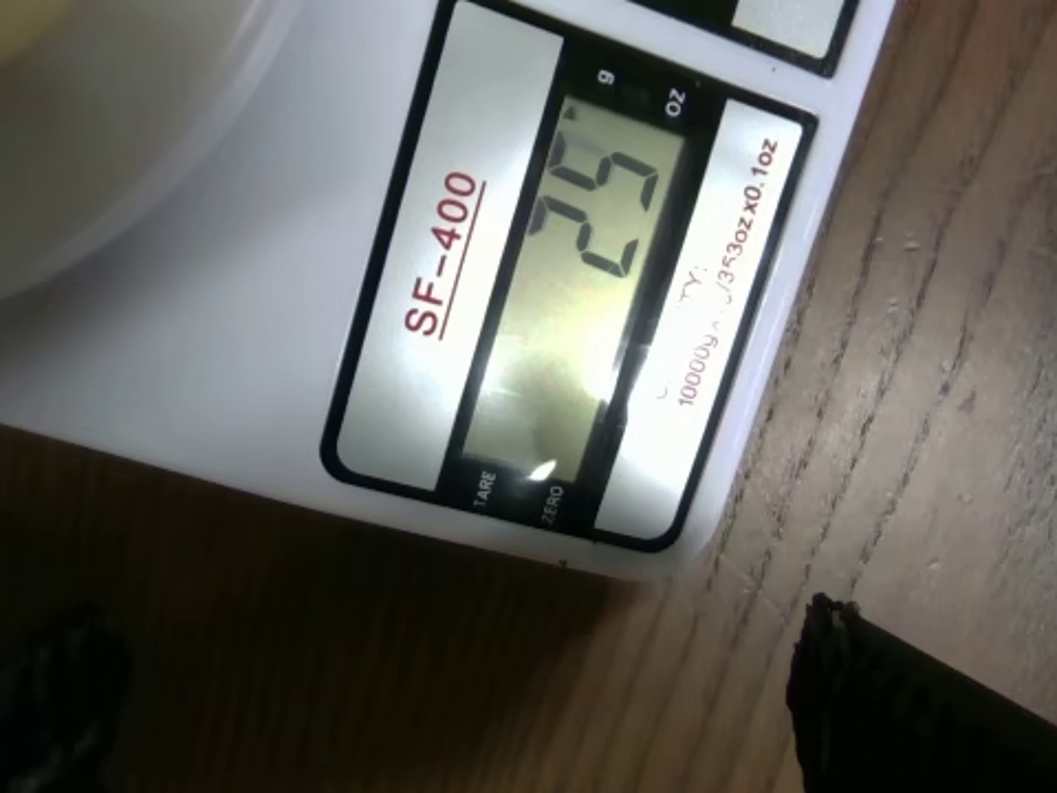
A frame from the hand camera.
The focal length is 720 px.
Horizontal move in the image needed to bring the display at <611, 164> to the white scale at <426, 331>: left.
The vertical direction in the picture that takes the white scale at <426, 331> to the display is up.
